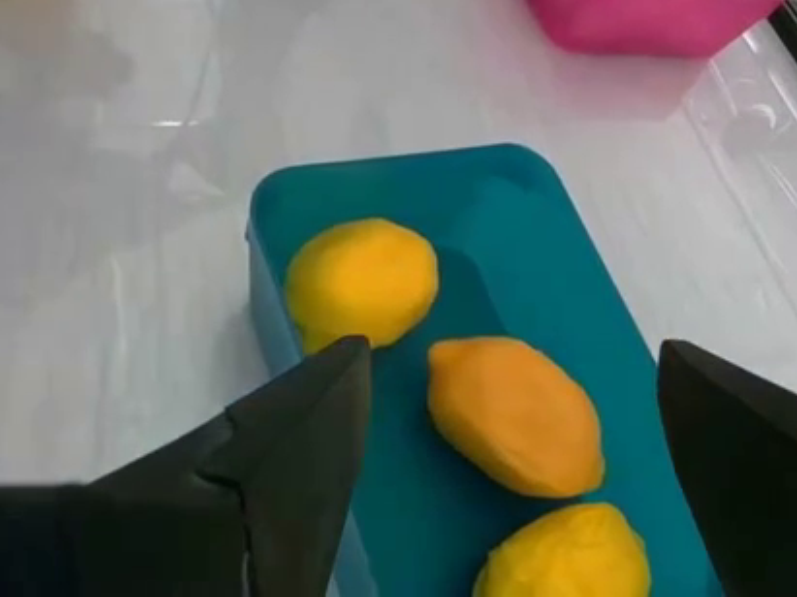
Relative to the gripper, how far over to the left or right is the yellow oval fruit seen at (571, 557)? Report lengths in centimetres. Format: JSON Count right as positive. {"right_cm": 2.5}
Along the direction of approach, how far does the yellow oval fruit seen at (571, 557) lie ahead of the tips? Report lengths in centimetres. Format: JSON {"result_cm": 6.2}
